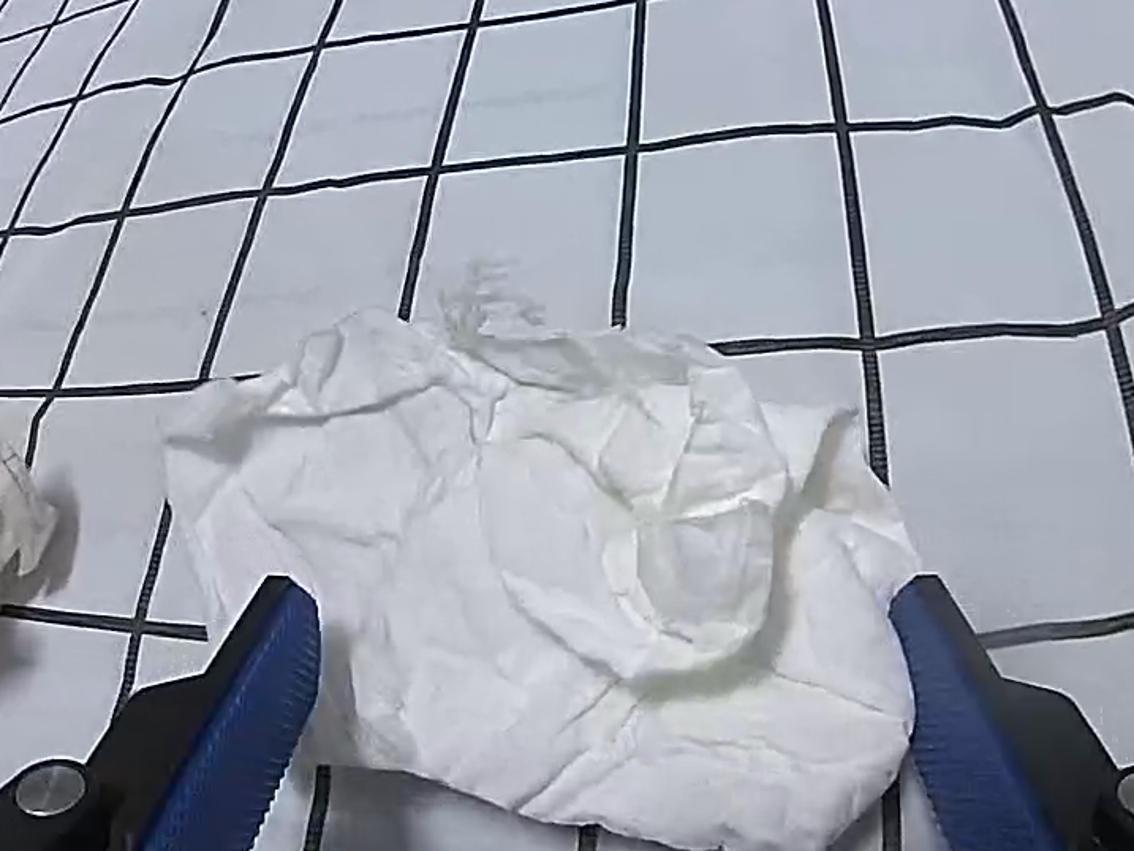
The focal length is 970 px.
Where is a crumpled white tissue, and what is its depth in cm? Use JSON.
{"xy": [584, 559], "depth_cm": 11.8}
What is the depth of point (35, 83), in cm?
24.5
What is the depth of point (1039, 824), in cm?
7.1
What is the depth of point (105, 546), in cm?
15.4
